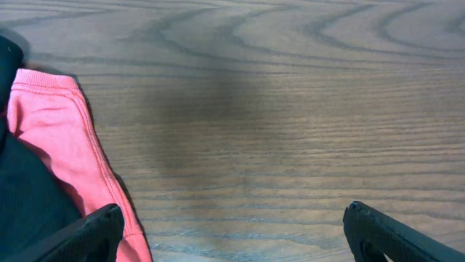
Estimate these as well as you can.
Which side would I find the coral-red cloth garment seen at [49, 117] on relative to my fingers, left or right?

Left.

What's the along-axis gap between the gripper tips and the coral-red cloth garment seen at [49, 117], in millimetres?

142 mm.

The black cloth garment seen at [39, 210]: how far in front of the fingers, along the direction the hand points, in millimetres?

78 mm.

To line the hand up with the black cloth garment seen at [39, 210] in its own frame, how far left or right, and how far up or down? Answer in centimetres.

16.6 cm left, 7.7 cm down.

